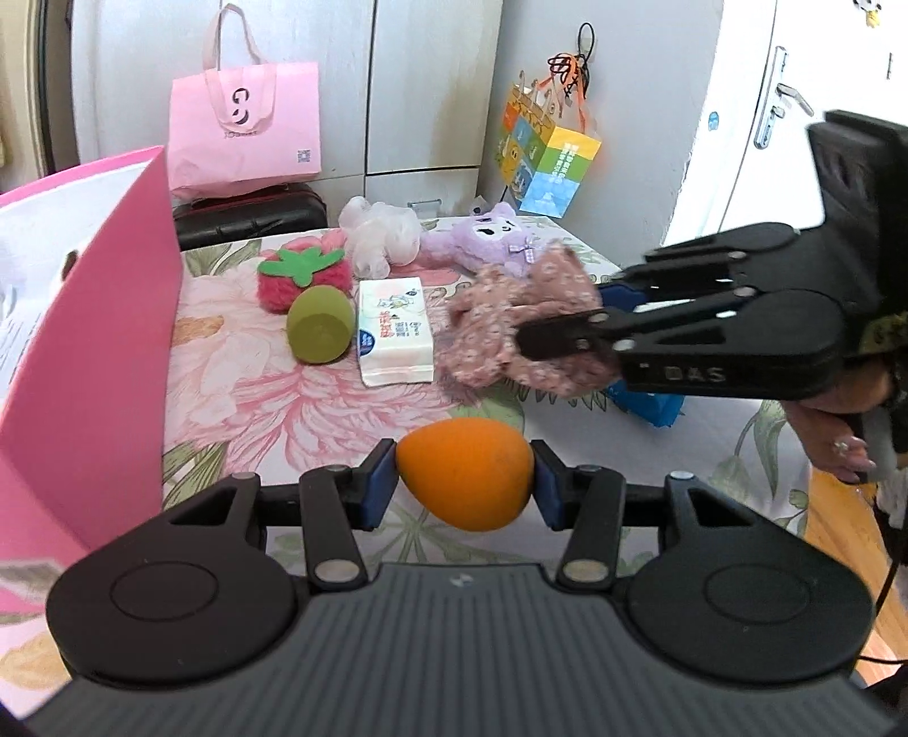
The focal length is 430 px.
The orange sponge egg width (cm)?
~4.2 centimeters.
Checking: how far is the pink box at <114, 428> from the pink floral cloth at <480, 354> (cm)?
~17.1 centimeters.
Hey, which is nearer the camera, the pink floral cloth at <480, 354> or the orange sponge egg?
The orange sponge egg.
